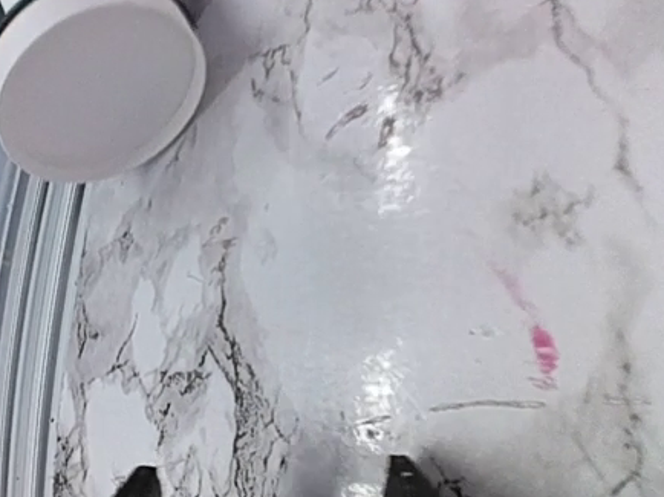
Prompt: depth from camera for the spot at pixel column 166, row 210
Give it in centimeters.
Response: approx. 15.1 cm

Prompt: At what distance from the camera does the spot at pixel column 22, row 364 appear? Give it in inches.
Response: approx. 7.0 in

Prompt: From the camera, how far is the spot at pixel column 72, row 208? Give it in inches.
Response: approx. 7.1 in

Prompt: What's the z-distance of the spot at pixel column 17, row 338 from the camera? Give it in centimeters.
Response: approx. 18.2 cm

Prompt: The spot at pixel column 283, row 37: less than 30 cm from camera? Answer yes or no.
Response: yes

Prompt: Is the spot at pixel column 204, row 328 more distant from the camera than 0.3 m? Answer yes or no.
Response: no

